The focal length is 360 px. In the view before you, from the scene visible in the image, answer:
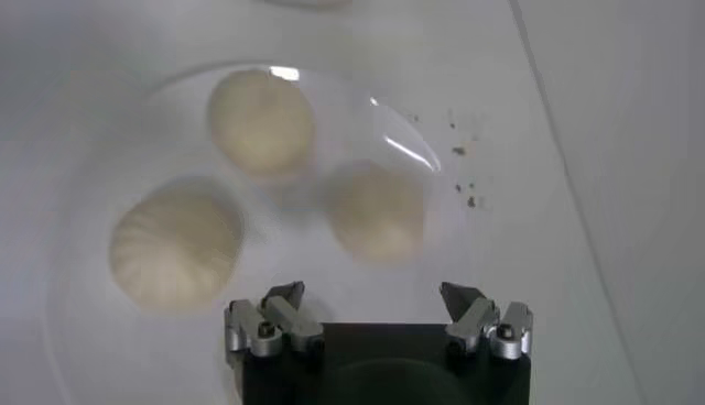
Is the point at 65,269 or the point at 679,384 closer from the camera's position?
the point at 65,269

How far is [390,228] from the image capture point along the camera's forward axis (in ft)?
1.08

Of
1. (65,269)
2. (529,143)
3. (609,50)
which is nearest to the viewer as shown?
(65,269)

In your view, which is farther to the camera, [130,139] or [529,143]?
[529,143]

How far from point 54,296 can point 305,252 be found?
170 mm

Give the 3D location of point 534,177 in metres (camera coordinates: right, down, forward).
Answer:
(0.198, -0.029, 0.399)

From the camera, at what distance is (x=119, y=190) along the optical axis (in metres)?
0.26

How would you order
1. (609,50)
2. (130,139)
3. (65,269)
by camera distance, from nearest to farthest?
(65,269), (130,139), (609,50)

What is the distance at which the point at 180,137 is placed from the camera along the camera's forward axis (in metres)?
0.28

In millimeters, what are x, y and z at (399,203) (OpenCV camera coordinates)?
(40, -1, 335)

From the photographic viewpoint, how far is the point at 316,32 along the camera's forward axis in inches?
13.78

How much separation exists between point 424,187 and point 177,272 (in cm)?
22.2

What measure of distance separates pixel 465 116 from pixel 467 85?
3.9 centimetres

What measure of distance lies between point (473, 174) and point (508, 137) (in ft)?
0.23

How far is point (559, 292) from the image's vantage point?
0.38 meters

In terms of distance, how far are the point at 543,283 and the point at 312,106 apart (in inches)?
11.53

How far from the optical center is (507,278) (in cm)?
36.0

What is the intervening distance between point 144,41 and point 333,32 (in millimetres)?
167

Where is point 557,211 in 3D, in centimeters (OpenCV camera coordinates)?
(22.4, 0.9, 39.9)

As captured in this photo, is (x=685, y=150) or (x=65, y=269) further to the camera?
(x=685, y=150)

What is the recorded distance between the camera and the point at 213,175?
28.6 cm

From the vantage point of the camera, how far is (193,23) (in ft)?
1.02

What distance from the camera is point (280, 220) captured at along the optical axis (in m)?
0.30
